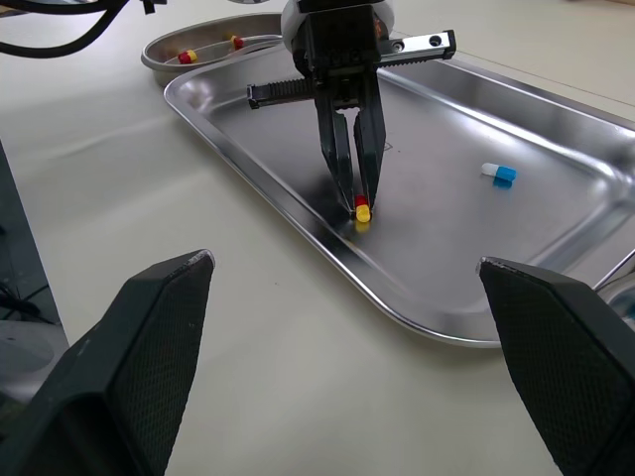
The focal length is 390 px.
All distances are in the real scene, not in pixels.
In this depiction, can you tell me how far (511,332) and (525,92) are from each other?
237 millimetres

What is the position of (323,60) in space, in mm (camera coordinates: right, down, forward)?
(3, -92, 196)

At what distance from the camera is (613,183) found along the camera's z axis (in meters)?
0.22

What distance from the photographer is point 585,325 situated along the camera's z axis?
64 millimetres

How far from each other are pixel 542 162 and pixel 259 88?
7.20 inches

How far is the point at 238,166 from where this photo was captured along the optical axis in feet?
0.72

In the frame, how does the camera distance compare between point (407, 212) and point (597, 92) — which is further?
point (597, 92)

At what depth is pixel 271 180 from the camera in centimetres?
20.9

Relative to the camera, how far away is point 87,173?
10.28 inches

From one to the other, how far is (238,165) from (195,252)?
0.427 ft

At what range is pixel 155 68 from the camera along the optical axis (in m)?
0.34

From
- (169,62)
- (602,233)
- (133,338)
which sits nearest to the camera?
(133,338)

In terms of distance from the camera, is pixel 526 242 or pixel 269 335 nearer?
pixel 269 335

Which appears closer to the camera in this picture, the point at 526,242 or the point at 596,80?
the point at 526,242

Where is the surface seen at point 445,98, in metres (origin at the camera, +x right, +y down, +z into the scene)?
(0.102, -0.113, 0.304)

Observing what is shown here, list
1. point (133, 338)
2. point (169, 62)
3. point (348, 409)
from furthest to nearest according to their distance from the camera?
point (169, 62) → point (348, 409) → point (133, 338)

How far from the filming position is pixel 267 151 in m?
0.26

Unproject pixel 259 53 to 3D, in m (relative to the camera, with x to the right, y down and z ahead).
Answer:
(-0.050, -0.164, 0.335)

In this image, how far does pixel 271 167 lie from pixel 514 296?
191 mm

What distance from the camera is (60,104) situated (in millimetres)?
337

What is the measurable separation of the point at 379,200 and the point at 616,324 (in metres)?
0.16

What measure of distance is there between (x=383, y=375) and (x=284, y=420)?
0.04 metres

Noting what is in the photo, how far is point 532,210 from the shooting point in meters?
0.21
